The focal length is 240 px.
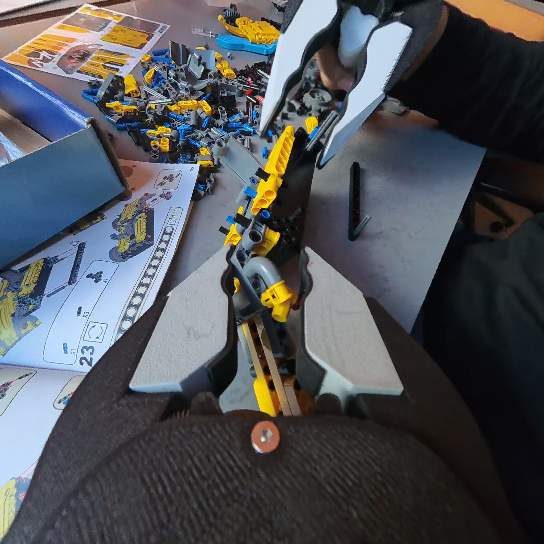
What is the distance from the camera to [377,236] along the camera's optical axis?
0.230 m

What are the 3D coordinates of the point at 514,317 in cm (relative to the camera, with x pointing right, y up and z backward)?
(20.3, -3.8, -20.4)

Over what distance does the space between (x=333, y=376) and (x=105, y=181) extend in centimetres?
20.5

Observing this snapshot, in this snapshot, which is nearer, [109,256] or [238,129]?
[109,256]

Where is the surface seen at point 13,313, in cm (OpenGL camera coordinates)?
(-15.5, -2.5, -14.0)

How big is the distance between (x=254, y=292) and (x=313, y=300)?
0.106 ft

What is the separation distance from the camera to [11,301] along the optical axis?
143 millimetres

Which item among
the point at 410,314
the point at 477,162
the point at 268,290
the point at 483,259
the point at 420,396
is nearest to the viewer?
the point at 420,396

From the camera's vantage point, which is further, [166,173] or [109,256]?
[166,173]

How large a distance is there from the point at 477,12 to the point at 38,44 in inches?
27.10

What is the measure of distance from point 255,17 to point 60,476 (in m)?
0.616

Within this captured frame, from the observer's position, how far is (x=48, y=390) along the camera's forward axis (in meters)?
0.126

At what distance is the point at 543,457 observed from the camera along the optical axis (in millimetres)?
175

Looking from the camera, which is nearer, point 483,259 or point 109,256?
point 109,256

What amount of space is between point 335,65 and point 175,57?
0.214m

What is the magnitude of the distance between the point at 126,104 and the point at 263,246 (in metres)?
0.262

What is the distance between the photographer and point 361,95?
0.172 metres

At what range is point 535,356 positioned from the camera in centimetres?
18.5

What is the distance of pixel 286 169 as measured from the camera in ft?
0.543

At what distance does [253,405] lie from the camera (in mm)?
149

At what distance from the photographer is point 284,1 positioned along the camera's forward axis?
1.420 feet

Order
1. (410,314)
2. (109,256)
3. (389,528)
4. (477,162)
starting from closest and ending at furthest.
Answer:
(389,528)
(109,256)
(410,314)
(477,162)

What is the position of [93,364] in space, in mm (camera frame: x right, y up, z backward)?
(-107, -55, -141)
